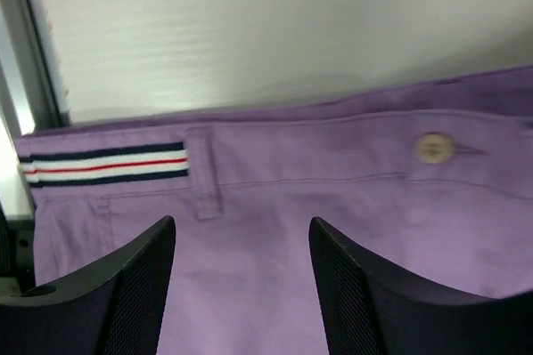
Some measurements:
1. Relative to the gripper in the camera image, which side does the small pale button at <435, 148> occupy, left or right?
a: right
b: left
a: right
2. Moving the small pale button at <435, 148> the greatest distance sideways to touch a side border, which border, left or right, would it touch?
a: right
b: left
b: left
